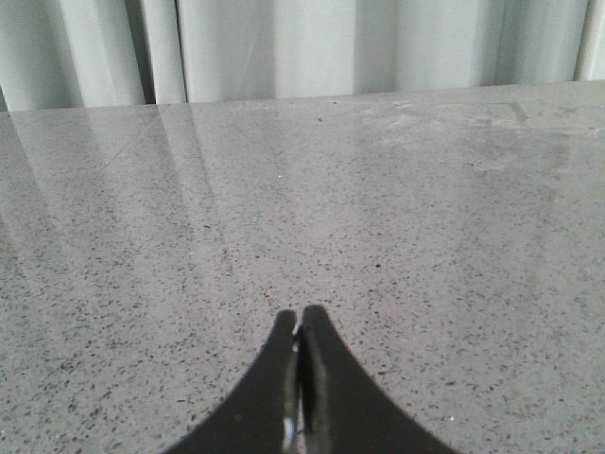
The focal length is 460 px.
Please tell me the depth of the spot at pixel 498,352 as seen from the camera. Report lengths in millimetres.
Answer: 216
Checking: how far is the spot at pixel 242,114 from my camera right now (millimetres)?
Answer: 615
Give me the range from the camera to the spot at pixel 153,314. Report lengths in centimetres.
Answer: 25.7
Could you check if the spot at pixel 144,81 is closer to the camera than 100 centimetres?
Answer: yes
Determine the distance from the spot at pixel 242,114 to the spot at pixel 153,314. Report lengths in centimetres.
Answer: 40.6
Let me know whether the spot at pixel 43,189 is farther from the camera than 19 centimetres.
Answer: yes
